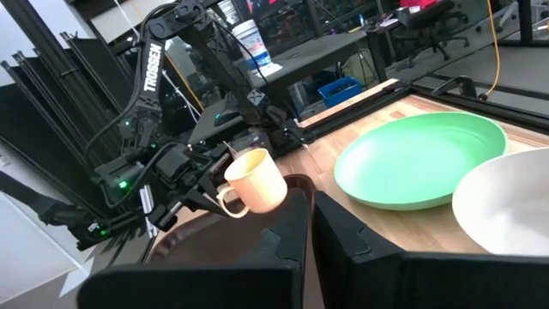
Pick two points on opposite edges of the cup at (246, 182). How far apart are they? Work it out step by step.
Real span ≈ 11.0 cm
Edges: (234, 161), (263, 212)
Span in the image = √((263 − 234)² + (212 − 161)²) = 59 px
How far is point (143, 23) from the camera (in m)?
0.533
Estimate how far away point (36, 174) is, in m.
2.450
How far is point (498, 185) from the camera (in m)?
0.306
